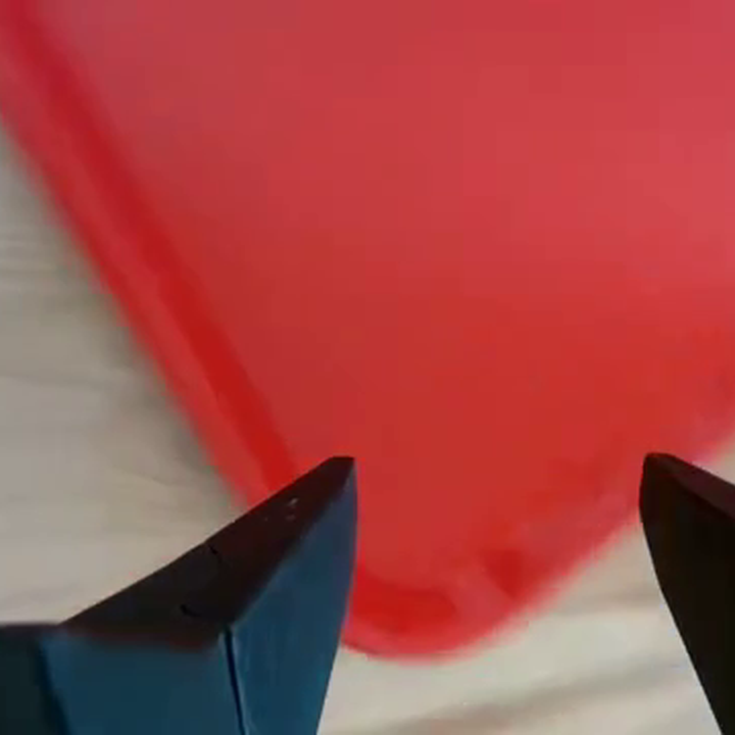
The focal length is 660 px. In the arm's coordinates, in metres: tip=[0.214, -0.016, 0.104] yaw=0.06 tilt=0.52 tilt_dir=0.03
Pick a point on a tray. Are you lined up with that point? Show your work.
Tray: at (515, 243)
Going straight down, the gripper lands at: (283, 320)
Error right in the image ≈ 0.087 m
Error up in the image ≈ 0.017 m
Image right, in the arm's axes = (cos(yaw), sin(yaw)) = (cos(0.06), sin(0.06)) = (0.998, 0.060)
Image up, in the arm's axes = (-sin(yaw), cos(yaw)) = (-0.060, 0.998)
Move = error right × image right + error up × image up = 0.087 × (0.998, 0.060) + 0.017 × (-0.060, 0.998) = (0.086, 0.022) m
Goal = tip + move = (0.214, -0.016) + (0.086, 0.022) = (0.300, 0.006) m
Length of the move = √(0.086² + 0.022²) = 0.089 m
Lined up (within 0.02 m)? 0.089 ≥ 0.02, so no
